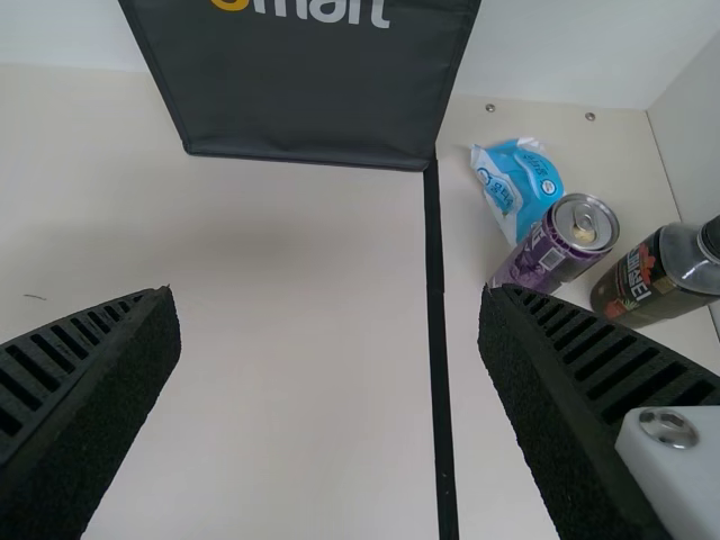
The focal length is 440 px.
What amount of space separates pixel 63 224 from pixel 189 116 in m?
0.181

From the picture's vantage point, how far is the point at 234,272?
0.465 meters

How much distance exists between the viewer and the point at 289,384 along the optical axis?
42.2 cm

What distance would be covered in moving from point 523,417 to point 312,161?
0.472 metres

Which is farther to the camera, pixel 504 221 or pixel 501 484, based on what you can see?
pixel 504 221

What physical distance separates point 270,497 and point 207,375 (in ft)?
0.410

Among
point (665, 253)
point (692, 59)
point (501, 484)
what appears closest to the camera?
point (665, 253)

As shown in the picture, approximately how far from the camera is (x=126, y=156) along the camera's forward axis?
0.516 m

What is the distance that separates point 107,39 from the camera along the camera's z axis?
0.533m

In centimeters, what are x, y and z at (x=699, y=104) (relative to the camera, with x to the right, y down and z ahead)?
(40.2, -19.7, 51.9)

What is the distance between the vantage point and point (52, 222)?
1.558 feet

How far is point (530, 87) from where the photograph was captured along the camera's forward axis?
0.583 meters

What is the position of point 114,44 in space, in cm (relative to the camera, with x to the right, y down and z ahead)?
(-30.5, -27.8, 53.9)

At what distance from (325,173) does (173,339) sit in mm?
434

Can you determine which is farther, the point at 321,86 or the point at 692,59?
the point at 692,59

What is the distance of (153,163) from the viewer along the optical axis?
514 mm

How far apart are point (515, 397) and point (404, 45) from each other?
371 millimetres

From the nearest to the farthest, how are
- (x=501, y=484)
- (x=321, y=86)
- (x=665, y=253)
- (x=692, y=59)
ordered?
(x=665, y=253) → (x=501, y=484) → (x=321, y=86) → (x=692, y=59)

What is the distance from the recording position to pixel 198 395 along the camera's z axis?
1.350 ft

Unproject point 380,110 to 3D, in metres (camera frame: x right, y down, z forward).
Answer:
(0.020, -0.164, 0.455)

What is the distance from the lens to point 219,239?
480 mm

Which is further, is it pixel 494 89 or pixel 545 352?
pixel 494 89

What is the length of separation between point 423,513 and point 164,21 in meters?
0.478
